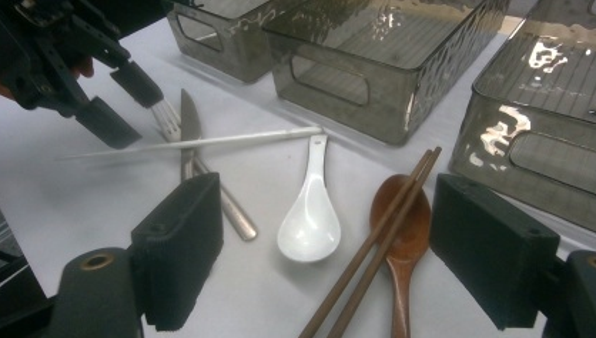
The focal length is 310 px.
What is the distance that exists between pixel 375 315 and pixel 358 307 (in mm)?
11

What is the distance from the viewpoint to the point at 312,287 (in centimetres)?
20.0

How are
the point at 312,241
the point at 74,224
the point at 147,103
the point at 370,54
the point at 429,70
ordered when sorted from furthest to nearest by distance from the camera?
the point at 370,54
the point at 147,103
the point at 74,224
the point at 429,70
the point at 312,241

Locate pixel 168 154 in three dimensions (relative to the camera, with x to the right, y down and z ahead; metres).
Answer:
(-0.125, -0.014, 0.301)

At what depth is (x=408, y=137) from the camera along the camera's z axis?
0.271 m

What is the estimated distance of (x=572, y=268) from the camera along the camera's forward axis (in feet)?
0.200

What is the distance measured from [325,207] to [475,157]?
11.2 cm

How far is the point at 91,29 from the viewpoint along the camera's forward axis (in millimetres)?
242

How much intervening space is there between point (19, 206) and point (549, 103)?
49.6 cm

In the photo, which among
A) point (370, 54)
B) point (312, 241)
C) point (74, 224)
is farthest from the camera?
point (370, 54)

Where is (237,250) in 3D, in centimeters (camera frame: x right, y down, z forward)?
(-4.4, 5.9, 22.4)

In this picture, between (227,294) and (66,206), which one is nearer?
(227,294)

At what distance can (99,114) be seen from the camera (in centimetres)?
21.9

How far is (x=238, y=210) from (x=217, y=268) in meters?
0.048

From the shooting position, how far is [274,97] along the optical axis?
0.341 m

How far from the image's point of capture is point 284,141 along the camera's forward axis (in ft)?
0.962

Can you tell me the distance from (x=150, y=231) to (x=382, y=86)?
0.207m

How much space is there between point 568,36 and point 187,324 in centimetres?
47.1

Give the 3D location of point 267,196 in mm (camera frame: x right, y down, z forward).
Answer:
(-25, 22, 253)

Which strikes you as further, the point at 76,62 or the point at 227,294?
the point at 76,62

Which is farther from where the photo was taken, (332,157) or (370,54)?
(370,54)

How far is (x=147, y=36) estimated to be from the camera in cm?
48.1

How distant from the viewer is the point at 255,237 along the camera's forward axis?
0.751ft
